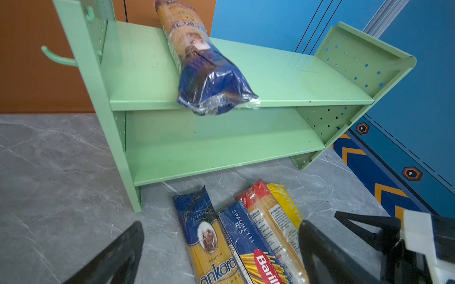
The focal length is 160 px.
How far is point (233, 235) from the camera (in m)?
0.330
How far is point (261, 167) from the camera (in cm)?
51.3
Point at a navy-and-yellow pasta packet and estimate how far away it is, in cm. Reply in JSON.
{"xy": [215, 268], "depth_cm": 28.8}
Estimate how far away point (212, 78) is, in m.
0.144
